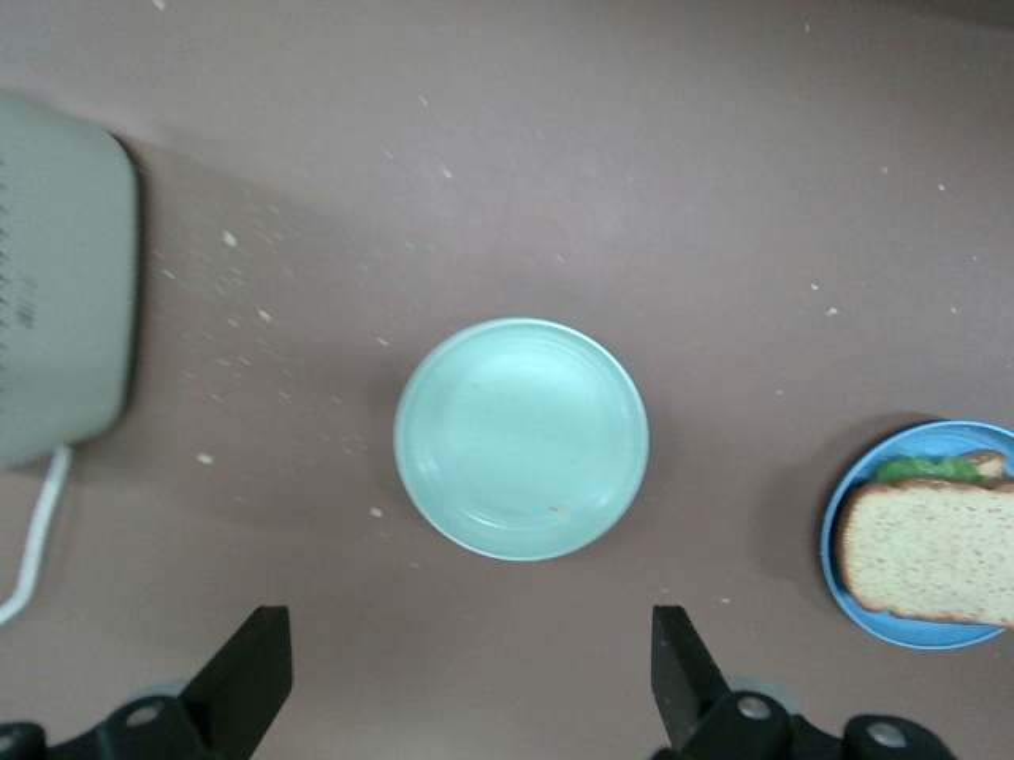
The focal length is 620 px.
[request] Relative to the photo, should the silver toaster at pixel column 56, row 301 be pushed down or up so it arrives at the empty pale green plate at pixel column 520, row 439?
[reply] down
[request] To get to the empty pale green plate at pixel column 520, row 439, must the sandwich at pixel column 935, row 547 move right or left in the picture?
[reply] left
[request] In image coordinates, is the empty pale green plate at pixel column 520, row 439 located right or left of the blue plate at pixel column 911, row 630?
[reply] left
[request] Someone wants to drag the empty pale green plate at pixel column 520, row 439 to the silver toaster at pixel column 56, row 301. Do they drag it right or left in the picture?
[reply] left
